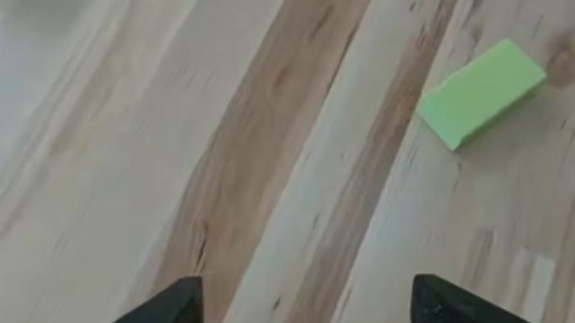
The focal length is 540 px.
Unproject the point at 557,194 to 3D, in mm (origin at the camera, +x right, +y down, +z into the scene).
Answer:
(133, 17, 269)

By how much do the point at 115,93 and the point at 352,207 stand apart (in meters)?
0.134

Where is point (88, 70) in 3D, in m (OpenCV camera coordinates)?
(-0.104, -0.047, 0.282)

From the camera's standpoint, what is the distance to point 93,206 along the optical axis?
0.252 metres

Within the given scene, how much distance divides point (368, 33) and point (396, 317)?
0.499 ft

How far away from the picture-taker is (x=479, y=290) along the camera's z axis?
0.247 meters

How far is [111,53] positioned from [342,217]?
14.9cm

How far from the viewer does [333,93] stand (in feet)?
0.934

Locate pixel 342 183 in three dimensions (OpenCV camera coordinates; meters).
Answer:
(0.026, 0.011, 0.265)

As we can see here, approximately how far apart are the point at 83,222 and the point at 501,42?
0.228m

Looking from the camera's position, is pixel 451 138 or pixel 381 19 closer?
pixel 451 138

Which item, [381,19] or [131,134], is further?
[381,19]

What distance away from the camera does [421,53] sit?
0.298m

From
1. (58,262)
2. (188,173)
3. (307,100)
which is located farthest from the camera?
(307,100)

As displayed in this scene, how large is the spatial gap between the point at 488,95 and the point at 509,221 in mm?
63

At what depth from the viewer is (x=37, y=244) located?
0.243 m

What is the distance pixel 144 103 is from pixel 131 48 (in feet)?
0.112

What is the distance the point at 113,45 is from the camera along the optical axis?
11.36 inches

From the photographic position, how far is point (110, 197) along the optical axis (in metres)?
0.254

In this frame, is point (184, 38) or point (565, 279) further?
point (184, 38)

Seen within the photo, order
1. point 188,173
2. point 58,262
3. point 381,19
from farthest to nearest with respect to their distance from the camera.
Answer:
point 381,19 → point 188,173 → point 58,262

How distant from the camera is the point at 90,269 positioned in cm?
24.0

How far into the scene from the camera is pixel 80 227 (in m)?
0.247
